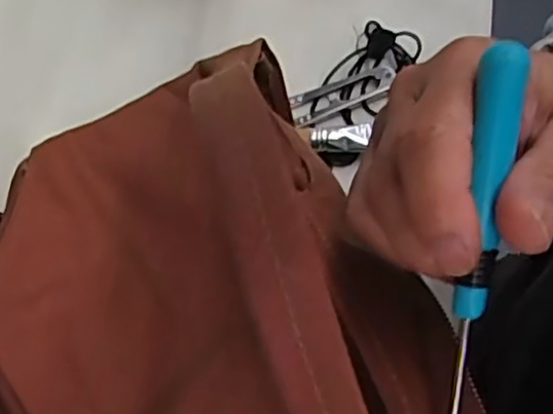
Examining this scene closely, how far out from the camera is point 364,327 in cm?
23.2

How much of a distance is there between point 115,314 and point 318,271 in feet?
0.652

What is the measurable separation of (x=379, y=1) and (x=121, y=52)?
17.6 cm

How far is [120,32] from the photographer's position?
455 millimetres

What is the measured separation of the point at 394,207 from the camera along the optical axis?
0.663 ft

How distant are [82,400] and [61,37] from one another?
0.254m

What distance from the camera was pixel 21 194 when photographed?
31.3cm

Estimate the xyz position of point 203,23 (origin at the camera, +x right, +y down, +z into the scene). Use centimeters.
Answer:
(-5.0, -12.4, 46.1)

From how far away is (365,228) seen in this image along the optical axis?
227 mm

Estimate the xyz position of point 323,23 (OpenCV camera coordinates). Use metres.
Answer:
(0.030, -0.120, 0.451)

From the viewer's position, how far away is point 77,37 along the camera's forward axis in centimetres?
45.4

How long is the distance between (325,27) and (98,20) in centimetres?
15.2

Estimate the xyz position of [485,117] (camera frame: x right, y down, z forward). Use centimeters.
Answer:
(5.7, -2.4, 18.9)

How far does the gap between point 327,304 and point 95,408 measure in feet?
0.699

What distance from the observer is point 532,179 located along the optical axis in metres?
0.187

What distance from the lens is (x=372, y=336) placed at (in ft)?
0.755

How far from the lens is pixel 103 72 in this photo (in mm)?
450
